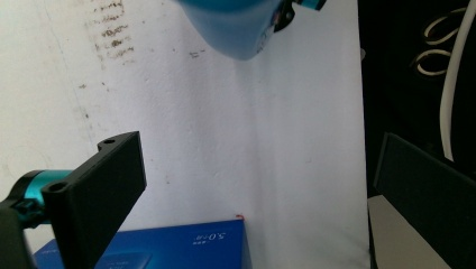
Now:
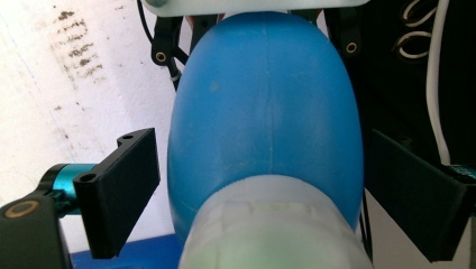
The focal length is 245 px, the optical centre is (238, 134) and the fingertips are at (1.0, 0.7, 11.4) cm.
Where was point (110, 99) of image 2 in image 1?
[137, 82]
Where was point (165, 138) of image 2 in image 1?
[186, 127]
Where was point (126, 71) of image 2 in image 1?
[157, 56]
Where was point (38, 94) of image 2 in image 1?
[65, 70]
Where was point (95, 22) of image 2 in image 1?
[133, 5]
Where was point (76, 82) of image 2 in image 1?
[105, 62]
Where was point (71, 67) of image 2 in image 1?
[102, 47]
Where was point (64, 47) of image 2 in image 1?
[98, 26]
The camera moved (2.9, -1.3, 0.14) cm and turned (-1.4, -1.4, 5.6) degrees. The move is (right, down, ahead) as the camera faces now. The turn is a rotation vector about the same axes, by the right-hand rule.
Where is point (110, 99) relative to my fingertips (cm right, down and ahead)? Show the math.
In image 1: (137, 82)
Lens distortion: small
Without the rotation = (137, 82) rotated by (1.4, 1.4, -5.6) degrees = (139, 86)
Parallax in x = 139 - 110 = 29 px
Pixels from centre = 139 - 238 = -99 px
Depth = (focal length * move right - pixels from centre * move ahead) / parallax = (245 * 2.9 - (-99) * 0.14) / 29 = (710.5 - (-13.86)) / 29 = 724.36 / 29 = 25.0 cm
Right of the camera ~ -13.2 cm
Down from the camera ~ -3.7 cm
From the fingertips = (right, down, depth) - fingertips = (-13.2, -3.7, 25.0) - (1.0, 0.7, 11.4) = (-14.2, -4.4, 13.6) cm
Between the fingers? no
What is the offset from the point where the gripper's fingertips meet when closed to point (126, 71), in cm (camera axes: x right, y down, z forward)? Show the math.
In image 1: (157, 56)
Lens distortion: small
Without the rotation = (157, 56) rotated by (1.4, 1.4, -5.6) degrees = (156, 58)
Parallax in x = 156 - 126 = 30 px
Pixels from centre = 156 - 238 = -82 px
Depth = (focal length * move right - pixels from centre * move ahead) / parallax = (245 * 2.9 - (-82) * 0.14) / 30 = (710.5 - (-11.48)) / 30 = 721.98 / 30 = 24.1 cm
Right of the camera = (x - centre x) * depth / focal length = (126 - 238) * 24.1 / 245 = -11.0 cm
Down from the camera = (y - centre y) * depth / focal length = (71 - 134) * 24.1 / 245 = -6.2 cm
From the fingertips = (right, down, depth) - fingertips = (-11.0, -6.2, 24.1) - (1.0, 0.7, 11.4) = (-12.0, -6.9, 12.7) cm
Between the fingers? no
